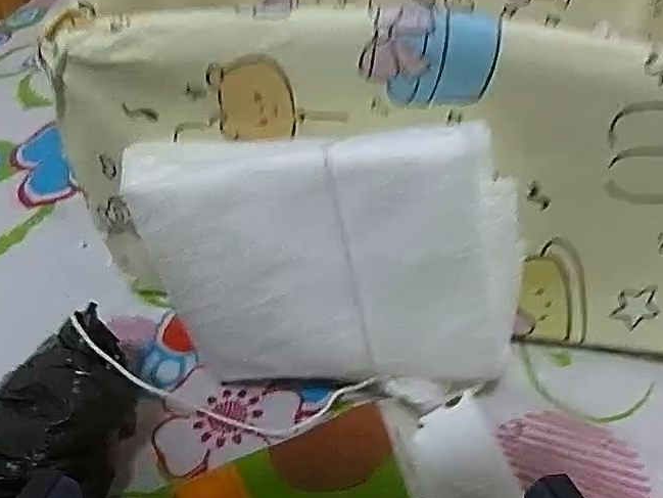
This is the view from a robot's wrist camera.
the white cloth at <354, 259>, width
Probably around 8.6 cm.
